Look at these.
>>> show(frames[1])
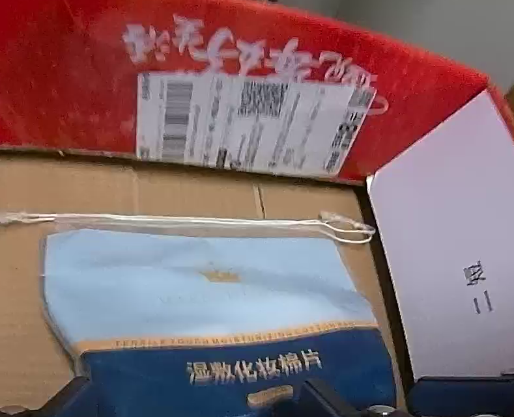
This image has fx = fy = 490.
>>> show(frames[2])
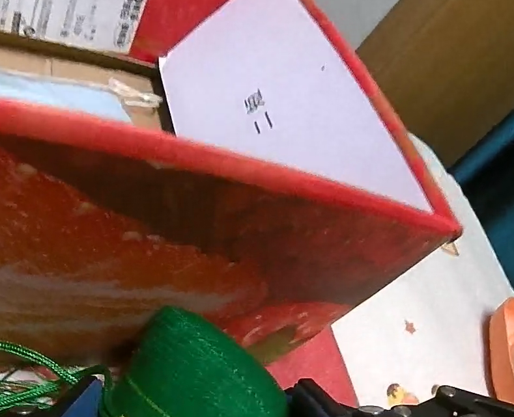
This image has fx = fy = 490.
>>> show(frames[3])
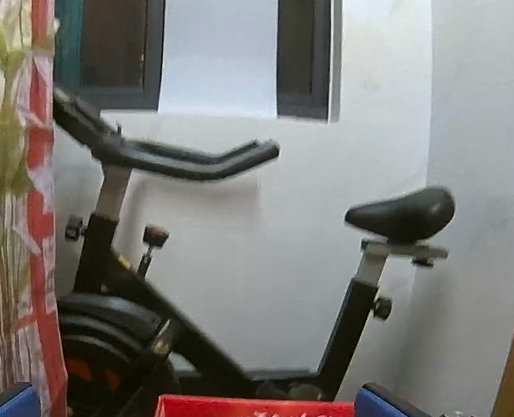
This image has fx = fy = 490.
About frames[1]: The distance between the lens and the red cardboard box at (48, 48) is 20.6 cm.
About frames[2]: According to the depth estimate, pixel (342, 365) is 27.9 cm from the camera.
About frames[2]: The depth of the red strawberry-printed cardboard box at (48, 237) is 10.9 cm.
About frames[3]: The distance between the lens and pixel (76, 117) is 87.4 cm.
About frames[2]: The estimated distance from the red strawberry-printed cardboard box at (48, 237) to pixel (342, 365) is 21.6 cm.
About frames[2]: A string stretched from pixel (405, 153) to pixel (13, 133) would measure 15.8 cm.
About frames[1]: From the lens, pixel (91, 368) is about 17.0 cm away.
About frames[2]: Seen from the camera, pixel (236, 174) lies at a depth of 11.2 cm.
